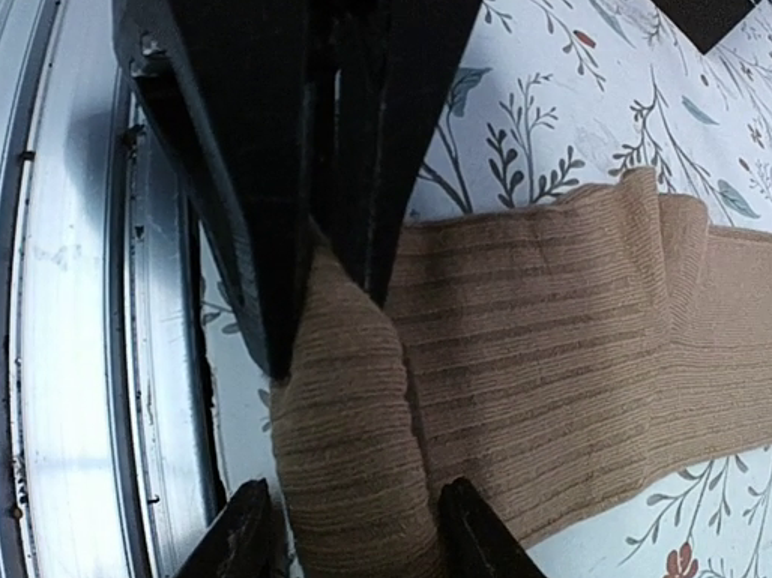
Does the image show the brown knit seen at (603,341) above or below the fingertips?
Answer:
Above
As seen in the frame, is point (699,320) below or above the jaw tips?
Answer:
Above
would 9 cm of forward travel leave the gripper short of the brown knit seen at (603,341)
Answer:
No
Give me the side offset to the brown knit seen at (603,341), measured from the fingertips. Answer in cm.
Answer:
6.5 cm right
